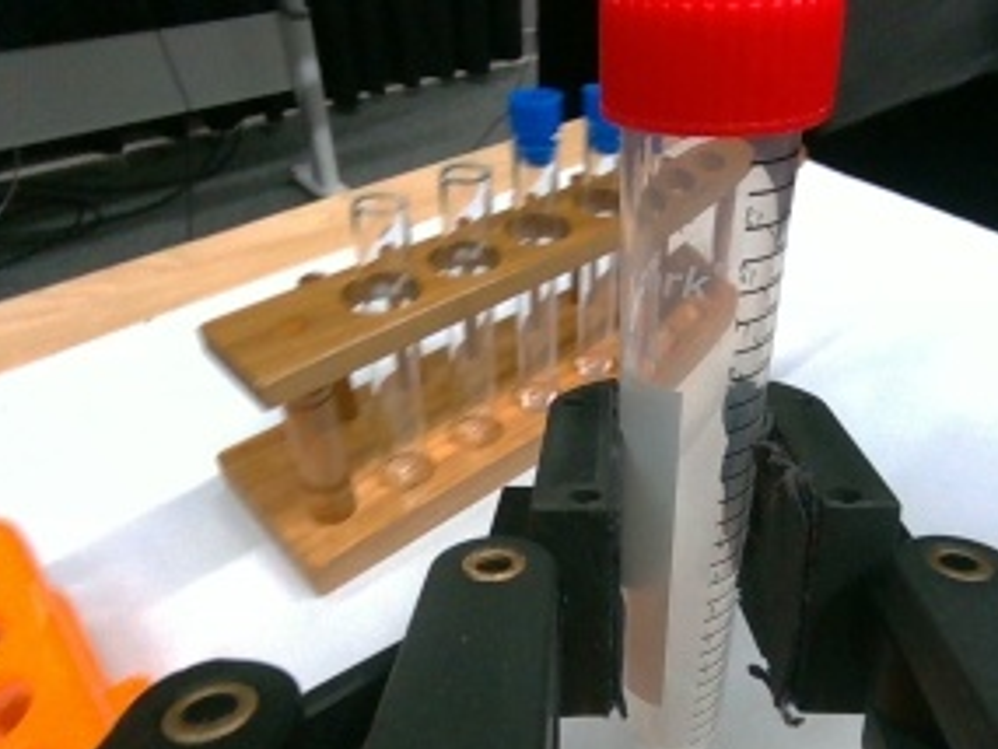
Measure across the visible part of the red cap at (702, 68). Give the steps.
Physical size ≈ 1.9 cm
Edge pixels: (600, 68), (838, 68)
Apparent size = 838 - 600 = 238 px
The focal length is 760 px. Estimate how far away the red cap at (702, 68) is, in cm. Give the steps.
Distance = focal length * physical size / apparent size = 760 * 1.9 / 238 = 6.1 cm
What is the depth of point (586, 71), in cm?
135.9
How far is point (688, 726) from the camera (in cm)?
9.9
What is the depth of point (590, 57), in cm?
134.3
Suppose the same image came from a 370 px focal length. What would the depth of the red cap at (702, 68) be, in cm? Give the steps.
Distance = focal length * physical size / apparent size = 370 * 1.9 / 238 = 3.0 cm
